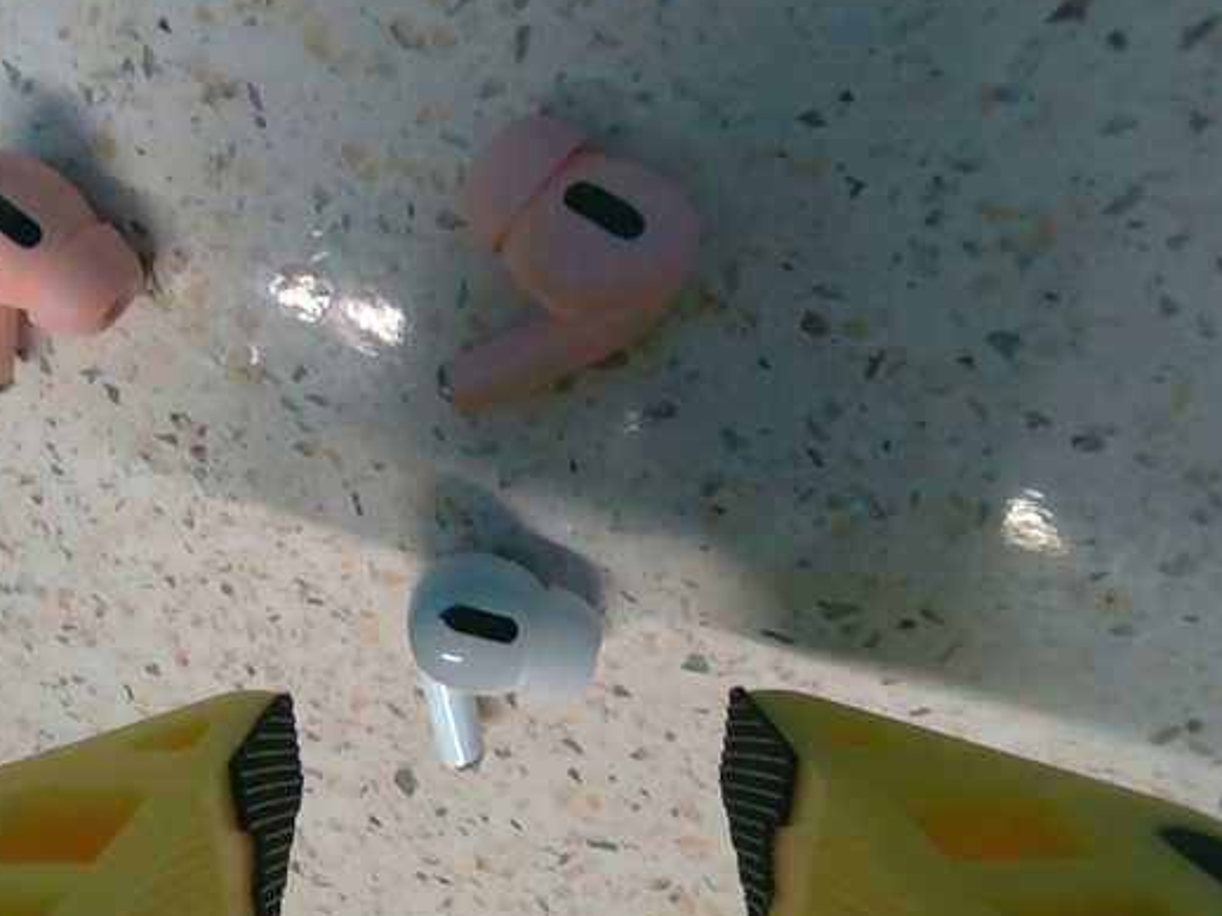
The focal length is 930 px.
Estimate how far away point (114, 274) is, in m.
0.099
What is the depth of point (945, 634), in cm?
9.6
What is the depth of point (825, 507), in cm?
9.4
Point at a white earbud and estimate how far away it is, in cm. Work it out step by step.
Location: (488, 629)
Edges: (435, 566), (522, 689)
Span in the image = √((522 - 435)² + (689 - 566)²) = 151 px
Physical span ≈ 1.7 cm
Distance from the camera = focal length × physical span / span in the image = 930 × 1.7 / 151 = 10.5 cm
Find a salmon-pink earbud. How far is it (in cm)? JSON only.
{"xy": [12, 229], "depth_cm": 9.3}
